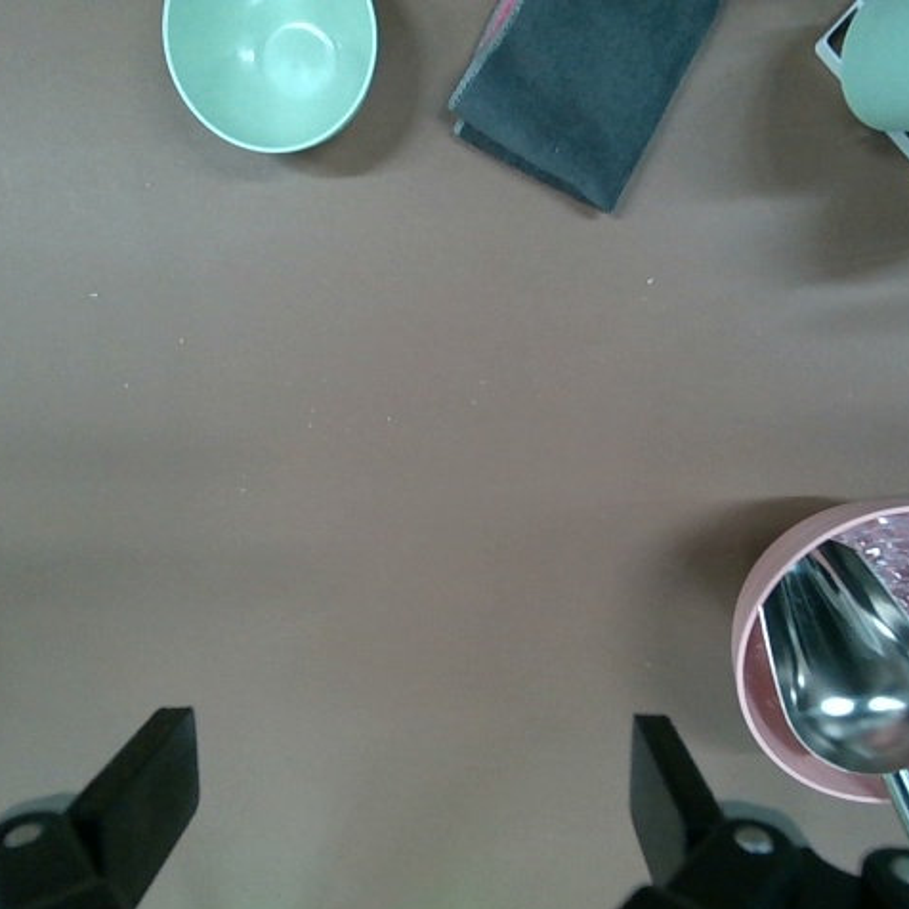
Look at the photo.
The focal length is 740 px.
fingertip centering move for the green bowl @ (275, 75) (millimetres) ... left 104 / up 261
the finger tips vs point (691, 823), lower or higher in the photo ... higher
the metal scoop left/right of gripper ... right
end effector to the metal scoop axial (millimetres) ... 271
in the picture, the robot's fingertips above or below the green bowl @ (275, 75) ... below
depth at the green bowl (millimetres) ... 448
